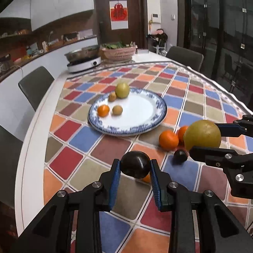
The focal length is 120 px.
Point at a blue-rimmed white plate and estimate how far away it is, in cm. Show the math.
Position in the image: (141, 115)
Edge pixels: (88, 122), (166, 103)
Size in pixels = sqrt((166 - 88)^2 + (122 - 103)^2) = 80 px
Actual size: about 21.6 cm
Depth = focal length * actual size / size in pixels = 120 * 21.6 / 80 = 32.4 cm
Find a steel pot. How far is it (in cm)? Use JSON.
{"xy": [83, 58], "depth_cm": 60.3}
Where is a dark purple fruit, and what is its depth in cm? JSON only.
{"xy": [135, 164], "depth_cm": 10.6}
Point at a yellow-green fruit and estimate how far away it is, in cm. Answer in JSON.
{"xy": [122, 90], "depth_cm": 34.5}
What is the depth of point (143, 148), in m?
0.245
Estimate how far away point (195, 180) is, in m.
0.189
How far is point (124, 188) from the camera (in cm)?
19.0
